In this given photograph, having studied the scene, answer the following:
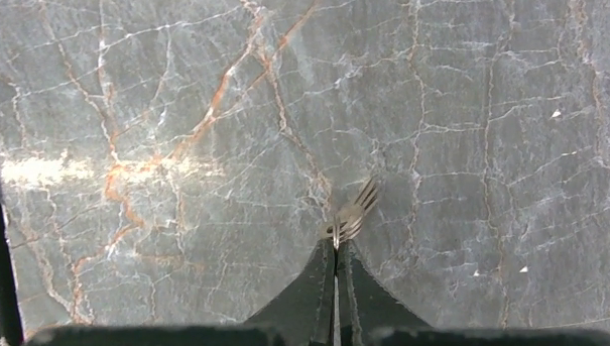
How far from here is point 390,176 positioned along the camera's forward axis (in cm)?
18.1

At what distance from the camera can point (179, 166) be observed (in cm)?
17.4

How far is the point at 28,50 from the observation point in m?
0.16

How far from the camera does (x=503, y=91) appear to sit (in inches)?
7.00

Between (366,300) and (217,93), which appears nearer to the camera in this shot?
(366,300)

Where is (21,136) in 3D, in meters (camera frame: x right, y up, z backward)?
(-0.103, 0.013, -0.168)

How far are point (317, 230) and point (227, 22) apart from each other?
8.8 centimetres

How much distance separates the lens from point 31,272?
0.581 feet

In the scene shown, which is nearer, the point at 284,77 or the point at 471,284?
the point at 284,77

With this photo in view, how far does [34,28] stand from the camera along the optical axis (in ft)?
0.53

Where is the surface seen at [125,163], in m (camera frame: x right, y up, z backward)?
(-0.068, 0.003, -0.172)

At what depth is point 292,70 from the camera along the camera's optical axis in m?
0.17

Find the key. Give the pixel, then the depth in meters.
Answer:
[352,214], 0.182 meters

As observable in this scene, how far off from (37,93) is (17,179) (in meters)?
0.03

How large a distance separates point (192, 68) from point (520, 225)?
15.4cm

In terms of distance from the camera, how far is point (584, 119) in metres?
0.18
